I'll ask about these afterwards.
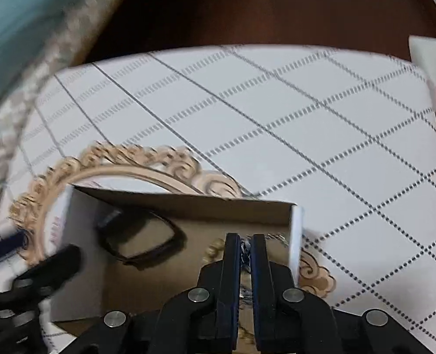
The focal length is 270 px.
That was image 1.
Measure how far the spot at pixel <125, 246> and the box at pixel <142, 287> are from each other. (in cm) 4.2
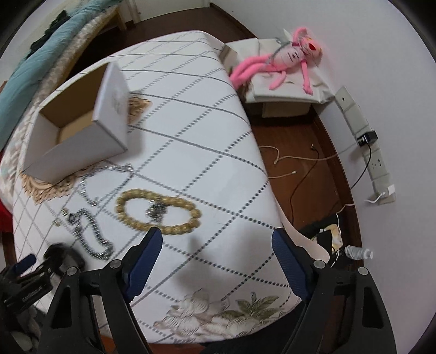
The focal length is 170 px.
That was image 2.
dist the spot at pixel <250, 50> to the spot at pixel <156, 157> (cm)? 72.6
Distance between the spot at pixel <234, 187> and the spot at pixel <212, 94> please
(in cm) 13.3
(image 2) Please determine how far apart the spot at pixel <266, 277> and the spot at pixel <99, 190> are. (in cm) 22.2
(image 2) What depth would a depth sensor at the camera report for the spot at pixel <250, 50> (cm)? 57.0
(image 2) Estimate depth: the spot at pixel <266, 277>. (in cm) 15.2
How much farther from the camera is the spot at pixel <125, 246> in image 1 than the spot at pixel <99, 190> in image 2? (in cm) 6.6
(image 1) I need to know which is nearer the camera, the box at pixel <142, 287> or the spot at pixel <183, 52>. box at pixel <142, 287>
